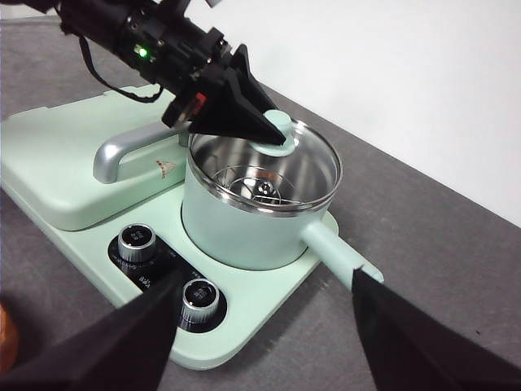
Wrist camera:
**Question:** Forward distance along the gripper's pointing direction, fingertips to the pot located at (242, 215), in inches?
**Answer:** 7.6

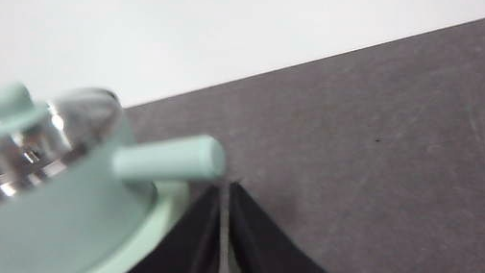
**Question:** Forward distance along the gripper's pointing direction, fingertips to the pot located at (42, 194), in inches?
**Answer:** 6.0

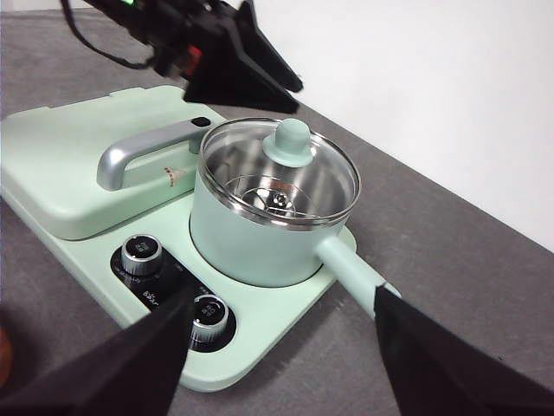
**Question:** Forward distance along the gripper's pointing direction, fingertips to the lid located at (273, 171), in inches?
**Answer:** 9.8

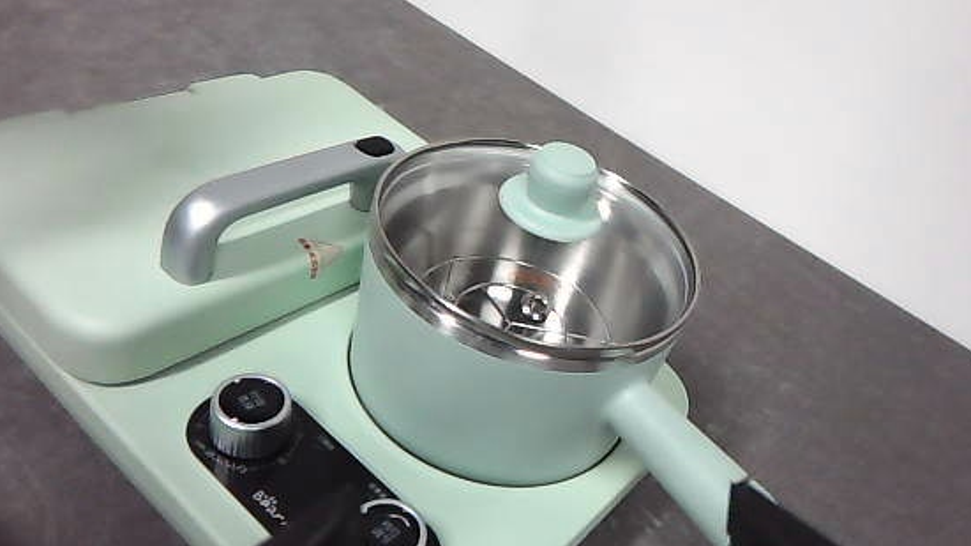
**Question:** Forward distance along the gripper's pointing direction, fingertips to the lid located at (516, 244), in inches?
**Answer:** 10.1

